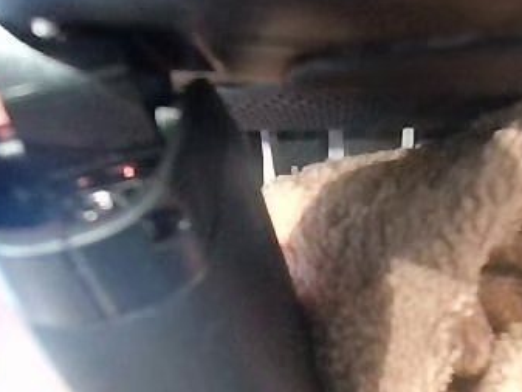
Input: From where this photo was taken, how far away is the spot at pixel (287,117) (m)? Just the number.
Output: 0.078
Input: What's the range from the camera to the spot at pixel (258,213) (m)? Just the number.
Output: 0.069
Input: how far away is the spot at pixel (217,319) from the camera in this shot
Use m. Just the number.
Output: 0.063
